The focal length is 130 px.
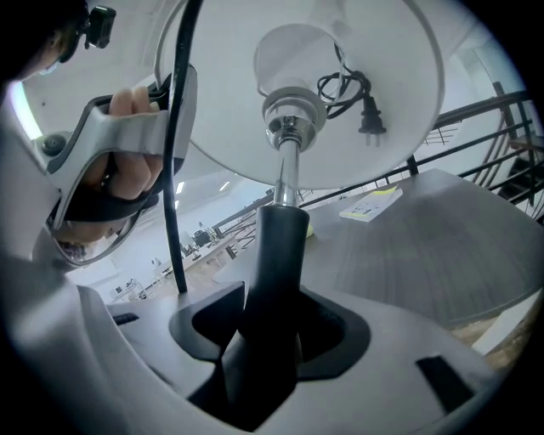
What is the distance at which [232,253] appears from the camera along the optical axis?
255.7 centimetres

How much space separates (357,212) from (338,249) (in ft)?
0.746

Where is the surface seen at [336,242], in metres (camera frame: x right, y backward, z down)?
(0.223, -0.418, 0.088)

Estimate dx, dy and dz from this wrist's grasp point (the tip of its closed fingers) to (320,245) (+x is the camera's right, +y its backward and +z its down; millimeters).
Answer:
(185, -350, 50)

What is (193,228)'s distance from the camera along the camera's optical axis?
420.2 cm

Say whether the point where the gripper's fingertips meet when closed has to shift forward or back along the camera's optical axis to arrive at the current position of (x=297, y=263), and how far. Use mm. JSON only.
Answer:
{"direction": "back", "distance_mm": 26}

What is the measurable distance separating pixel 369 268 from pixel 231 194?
4518mm

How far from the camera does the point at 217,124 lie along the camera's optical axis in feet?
0.414

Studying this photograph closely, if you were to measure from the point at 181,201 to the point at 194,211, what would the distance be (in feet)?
2.107

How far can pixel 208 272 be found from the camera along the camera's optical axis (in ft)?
10.231

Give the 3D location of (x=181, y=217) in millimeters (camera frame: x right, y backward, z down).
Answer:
(-3307, -4114, -14)

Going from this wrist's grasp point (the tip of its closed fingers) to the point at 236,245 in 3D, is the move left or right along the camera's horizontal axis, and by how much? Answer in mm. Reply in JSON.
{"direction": "left", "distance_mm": 490}

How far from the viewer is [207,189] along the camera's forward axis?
4228 millimetres

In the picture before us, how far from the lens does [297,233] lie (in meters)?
0.081

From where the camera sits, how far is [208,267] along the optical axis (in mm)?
3514

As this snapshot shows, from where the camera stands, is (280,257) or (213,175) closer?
(280,257)

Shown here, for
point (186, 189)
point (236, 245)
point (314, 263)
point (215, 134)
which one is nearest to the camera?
point (215, 134)

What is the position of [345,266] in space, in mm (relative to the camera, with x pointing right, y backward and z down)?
(191, -297, 128)

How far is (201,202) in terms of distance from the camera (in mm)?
4202

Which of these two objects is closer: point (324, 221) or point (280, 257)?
point (280, 257)

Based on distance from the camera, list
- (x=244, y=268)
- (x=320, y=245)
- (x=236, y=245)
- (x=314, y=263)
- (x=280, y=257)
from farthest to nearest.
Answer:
(x=236, y=245) > (x=244, y=268) > (x=320, y=245) > (x=314, y=263) > (x=280, y=257)

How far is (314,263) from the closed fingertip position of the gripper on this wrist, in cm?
31.7

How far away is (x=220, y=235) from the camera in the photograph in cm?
244.2

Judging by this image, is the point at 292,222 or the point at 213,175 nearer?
the point at 292,222

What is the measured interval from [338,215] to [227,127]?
63.2cm

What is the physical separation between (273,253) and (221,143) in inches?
5.57
